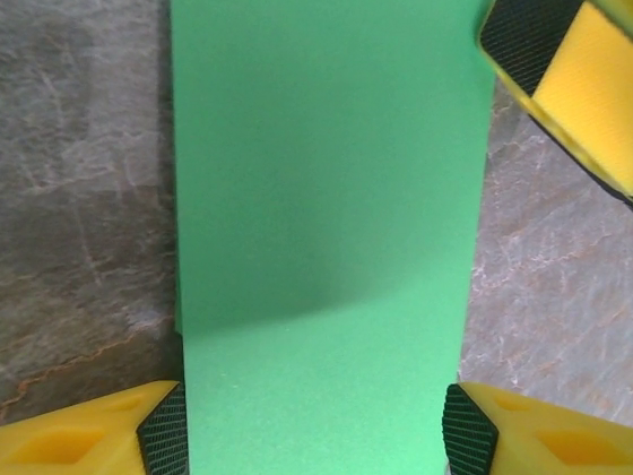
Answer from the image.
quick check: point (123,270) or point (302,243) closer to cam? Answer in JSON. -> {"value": "point (123,270)"}
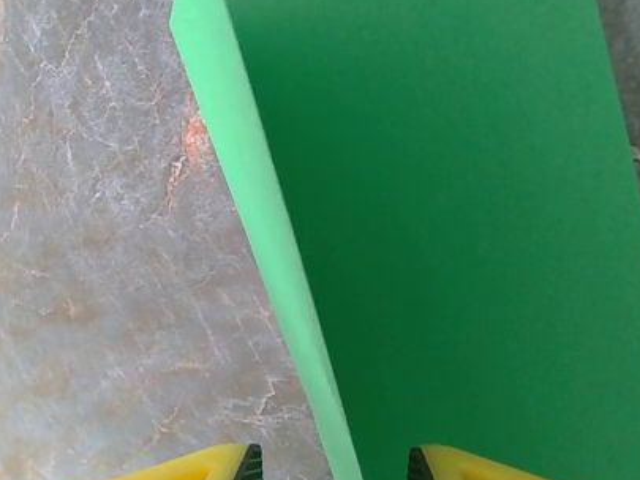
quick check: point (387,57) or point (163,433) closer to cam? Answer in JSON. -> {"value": "point (387,57)"}
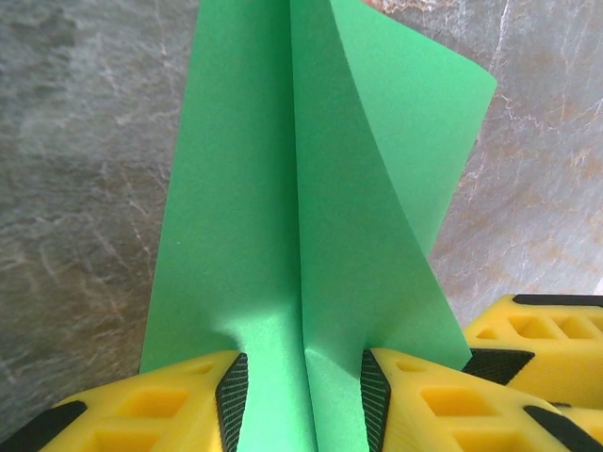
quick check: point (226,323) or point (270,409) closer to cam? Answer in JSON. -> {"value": "point (226,323)"}
